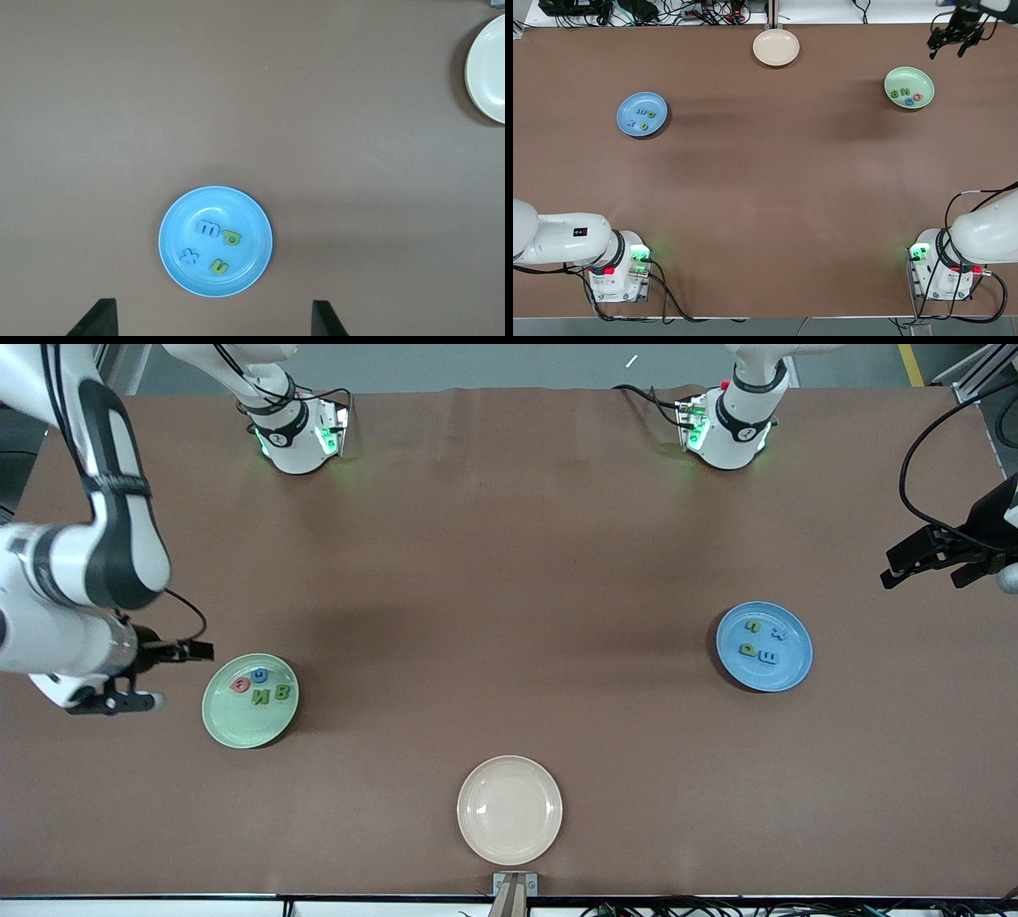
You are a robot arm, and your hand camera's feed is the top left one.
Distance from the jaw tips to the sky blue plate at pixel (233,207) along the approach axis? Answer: 43.5cm
